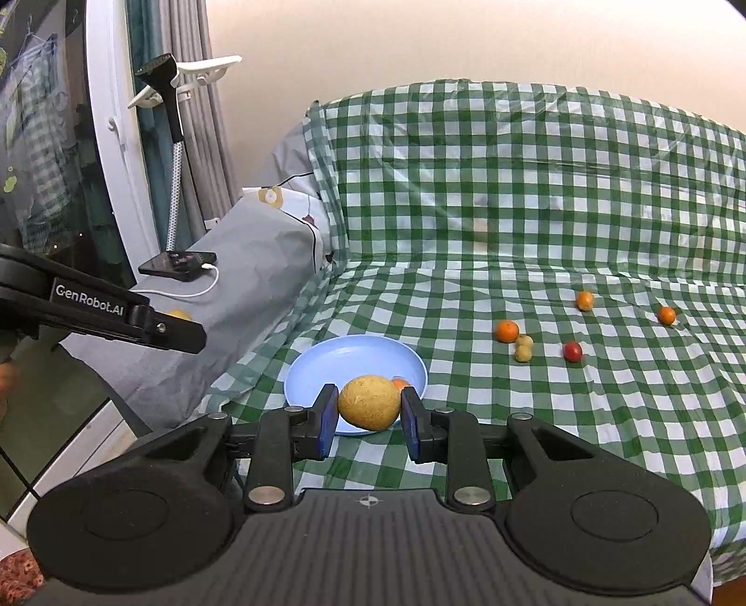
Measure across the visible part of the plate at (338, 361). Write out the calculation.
True size ≈ 19.9 cm
Edge pixels: (287, 375), (423, 363)
Size in pixels = sqrt((423 - 287)^2 + (375 - 363)^2) = 137 px
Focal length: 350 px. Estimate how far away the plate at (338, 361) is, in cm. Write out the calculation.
Distance from the camera = focal length * true size / size in pixels = 350 * 19.9 / 137 = 50.8 cm
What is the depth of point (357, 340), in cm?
55.8
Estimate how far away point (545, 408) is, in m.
0.42
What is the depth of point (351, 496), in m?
0.06
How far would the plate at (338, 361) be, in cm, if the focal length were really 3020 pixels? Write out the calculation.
Distance from the camera = focal length * true size / size in pixels = 3020 * 19.9 / 137 = 438.7 cm
